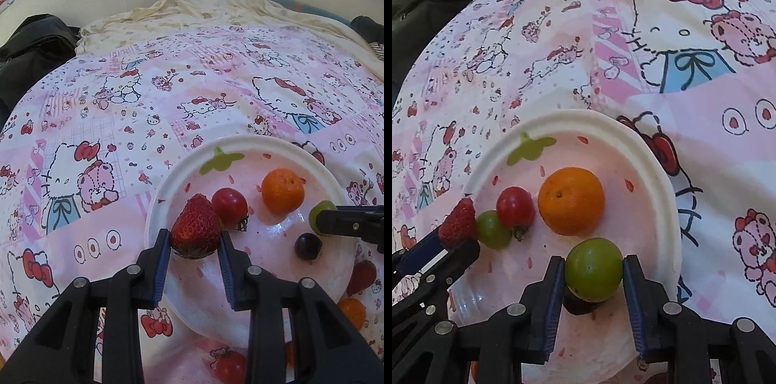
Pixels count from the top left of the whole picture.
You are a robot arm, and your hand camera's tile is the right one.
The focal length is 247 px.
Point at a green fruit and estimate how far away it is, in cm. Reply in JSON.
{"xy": [593, 268], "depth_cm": 11.4}
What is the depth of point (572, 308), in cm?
13.9
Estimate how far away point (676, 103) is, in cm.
13.2
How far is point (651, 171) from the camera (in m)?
0.13
